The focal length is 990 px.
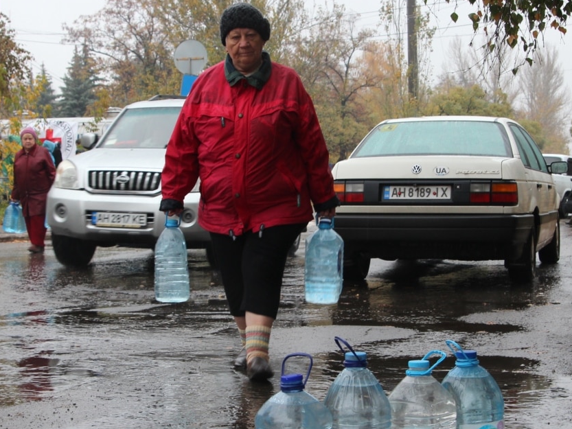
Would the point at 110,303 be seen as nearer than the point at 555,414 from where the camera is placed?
No

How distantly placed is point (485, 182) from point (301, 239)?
7658 mm

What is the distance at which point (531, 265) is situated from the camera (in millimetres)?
9672

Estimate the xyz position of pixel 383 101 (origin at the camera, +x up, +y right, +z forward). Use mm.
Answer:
(4190, 3628, 36915)

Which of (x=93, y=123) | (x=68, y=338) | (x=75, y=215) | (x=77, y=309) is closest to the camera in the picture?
(x=68, y=338)

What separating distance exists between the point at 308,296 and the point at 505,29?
2.41 metres

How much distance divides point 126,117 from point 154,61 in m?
43.7

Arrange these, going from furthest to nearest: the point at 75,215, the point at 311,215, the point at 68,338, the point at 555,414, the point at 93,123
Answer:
the point at 93,123 > the point at 75,215 > the point at 68,338 > the point at 311,215 > the point at 555,414

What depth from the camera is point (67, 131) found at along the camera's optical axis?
35.0m

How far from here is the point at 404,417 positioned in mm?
3344

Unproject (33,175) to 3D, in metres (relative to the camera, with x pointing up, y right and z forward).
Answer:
(0.52, -3.36, 13.25)

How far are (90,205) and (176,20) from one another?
33662mm

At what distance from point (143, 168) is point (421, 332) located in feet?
16.4

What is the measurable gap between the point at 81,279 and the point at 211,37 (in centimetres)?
3256

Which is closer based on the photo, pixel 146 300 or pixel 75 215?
pixel 146 300

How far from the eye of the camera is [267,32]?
528 cm

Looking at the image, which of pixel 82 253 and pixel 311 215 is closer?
pixel 311 215

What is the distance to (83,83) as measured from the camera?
256 feet

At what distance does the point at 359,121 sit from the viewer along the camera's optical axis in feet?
209

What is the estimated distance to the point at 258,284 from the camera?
17.0ft

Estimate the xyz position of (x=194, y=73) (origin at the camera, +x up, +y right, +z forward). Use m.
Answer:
(2.54, -1.64, 17.81)

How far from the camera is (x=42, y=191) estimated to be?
13.4 m

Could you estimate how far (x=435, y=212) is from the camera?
8.79 m
